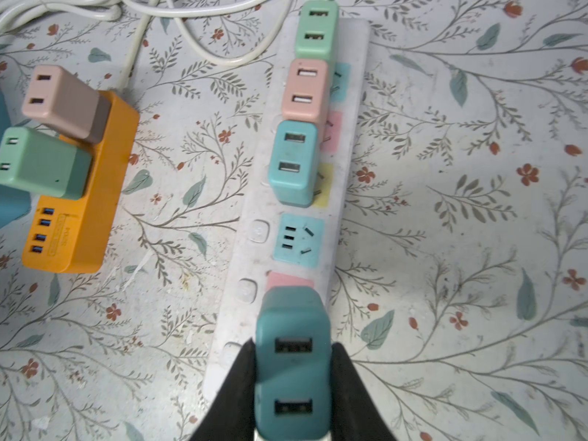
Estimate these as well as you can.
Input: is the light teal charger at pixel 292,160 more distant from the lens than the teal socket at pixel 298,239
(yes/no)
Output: No
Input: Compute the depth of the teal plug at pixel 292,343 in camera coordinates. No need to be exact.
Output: 82 millimeters
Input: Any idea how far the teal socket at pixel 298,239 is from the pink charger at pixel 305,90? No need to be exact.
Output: 94 millimeters
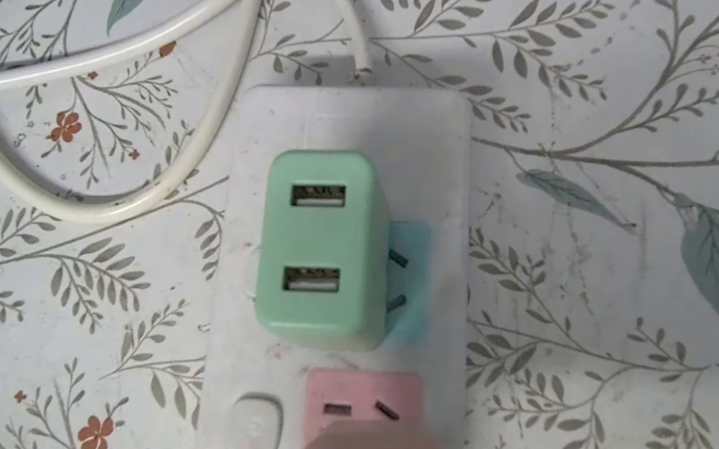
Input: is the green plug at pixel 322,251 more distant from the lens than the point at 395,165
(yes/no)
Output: No
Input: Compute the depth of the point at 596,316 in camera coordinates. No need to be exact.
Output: 180 millimeters
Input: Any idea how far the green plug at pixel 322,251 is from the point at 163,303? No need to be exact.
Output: 106 millimeters
